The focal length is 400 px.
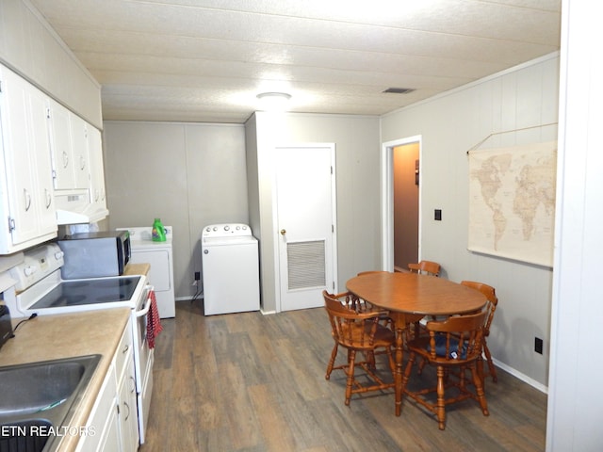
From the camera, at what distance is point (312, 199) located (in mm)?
4754

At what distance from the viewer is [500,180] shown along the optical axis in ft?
10.1

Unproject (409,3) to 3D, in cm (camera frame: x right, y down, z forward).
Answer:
(50, -104, 186)

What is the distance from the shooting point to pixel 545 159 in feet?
8.88

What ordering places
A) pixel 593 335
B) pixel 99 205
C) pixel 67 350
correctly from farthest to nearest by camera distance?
pixel 99 205 > pixel 67 350 > pixel 593 335

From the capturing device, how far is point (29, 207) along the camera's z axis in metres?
1.71

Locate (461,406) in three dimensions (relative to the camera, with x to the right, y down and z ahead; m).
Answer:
(1.07, 1.21, 2.68)

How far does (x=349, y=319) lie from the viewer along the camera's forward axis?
271 centimetres

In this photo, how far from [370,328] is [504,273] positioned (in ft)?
3.85

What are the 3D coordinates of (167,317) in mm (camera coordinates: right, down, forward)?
(-1550, 1061, 4602)

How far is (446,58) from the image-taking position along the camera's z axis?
2.69 meters

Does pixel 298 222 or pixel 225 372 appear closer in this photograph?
pixel 225 372

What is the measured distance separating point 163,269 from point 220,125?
1.99 metres

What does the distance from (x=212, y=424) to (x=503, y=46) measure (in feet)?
9.88

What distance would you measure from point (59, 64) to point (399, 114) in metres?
3.34

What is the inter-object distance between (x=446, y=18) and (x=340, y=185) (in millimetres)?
2861

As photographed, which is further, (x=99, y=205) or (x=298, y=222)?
(x=298, y=222)

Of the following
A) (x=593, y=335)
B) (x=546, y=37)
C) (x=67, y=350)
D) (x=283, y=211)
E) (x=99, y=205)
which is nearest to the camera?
(x=593, y=335)

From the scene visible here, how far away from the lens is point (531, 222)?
9.32 feet

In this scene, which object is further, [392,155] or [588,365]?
[392,155]

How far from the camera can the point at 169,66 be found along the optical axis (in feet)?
8.86

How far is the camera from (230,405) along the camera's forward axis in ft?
9.13

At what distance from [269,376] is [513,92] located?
9.40 feet
